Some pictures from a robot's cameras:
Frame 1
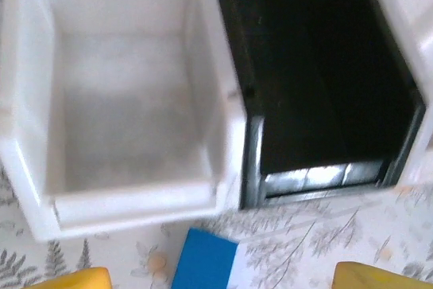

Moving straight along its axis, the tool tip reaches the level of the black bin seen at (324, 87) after 212 mm.
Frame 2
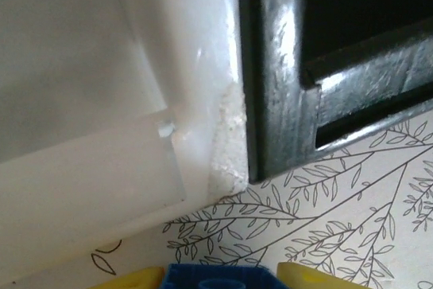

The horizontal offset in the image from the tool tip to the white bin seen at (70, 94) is 47 mm left.
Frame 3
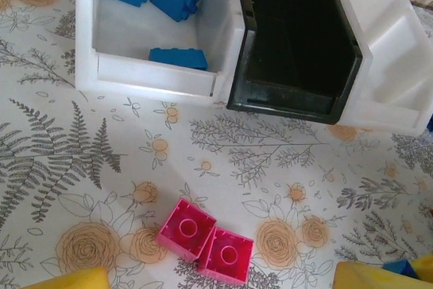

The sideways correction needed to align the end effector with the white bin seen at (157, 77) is 48 mm left.
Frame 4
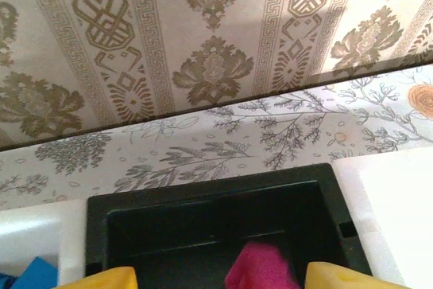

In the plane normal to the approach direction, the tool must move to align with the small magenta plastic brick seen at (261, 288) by 21 mm right and 54 mm down.
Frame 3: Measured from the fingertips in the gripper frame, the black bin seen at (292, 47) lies 90 mm right, 39 mm up and 329 mm forward.
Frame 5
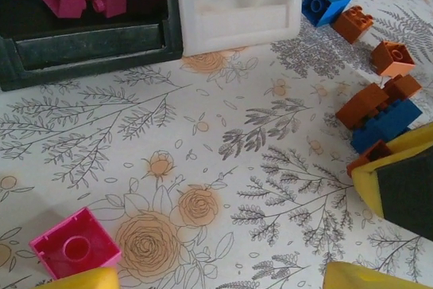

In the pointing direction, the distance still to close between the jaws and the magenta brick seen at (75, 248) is 52 mm.
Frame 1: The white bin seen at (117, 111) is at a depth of 239 mm.
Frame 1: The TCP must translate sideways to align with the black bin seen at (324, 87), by 95 mm right.
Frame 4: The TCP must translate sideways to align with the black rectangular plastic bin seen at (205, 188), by 7 mm left.
